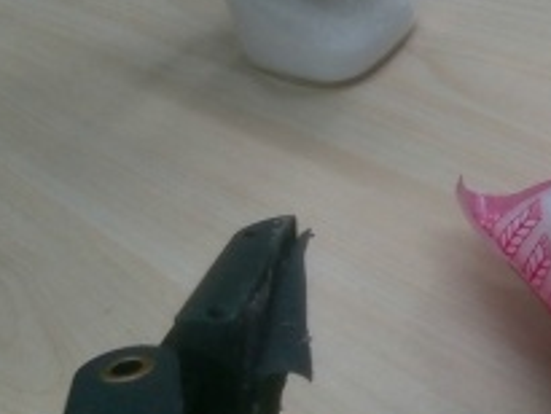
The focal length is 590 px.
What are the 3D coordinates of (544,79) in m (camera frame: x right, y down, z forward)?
(0.111, -0.054, 0.228)

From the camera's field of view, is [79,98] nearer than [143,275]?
No

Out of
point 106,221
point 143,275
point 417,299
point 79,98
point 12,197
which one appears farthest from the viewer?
point 79,98

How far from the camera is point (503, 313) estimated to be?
16.5cm

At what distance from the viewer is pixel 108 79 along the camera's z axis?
317mm

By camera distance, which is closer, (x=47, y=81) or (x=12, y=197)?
(x=12, y=197)

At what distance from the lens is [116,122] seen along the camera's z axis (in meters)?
0.289

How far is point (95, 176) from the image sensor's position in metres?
0.266

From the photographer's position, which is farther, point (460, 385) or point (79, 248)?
point (79, 248)

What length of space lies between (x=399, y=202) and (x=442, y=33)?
107 mm

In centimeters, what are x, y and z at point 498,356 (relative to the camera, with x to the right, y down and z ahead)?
(6.3, 4.3, 15.7)

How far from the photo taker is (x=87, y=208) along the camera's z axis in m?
0.252

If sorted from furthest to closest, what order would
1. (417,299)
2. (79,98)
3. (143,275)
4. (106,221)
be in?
1. (79,98)
2. (106,221)
3. (143,275)
4. (417,299)

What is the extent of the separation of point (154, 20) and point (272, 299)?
312 millimetres

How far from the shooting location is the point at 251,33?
263mm

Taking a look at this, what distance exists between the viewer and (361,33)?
0.250 meters

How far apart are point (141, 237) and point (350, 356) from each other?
0.098 m

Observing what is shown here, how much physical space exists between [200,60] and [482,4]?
144 millimetres

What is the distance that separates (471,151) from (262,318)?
0.561 ft

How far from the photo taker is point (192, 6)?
0.350 meters

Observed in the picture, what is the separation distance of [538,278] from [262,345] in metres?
0.110

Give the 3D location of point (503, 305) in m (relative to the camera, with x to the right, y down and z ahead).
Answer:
(0.069, 0.030, 0.167)

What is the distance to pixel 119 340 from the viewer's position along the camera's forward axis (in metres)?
0.202
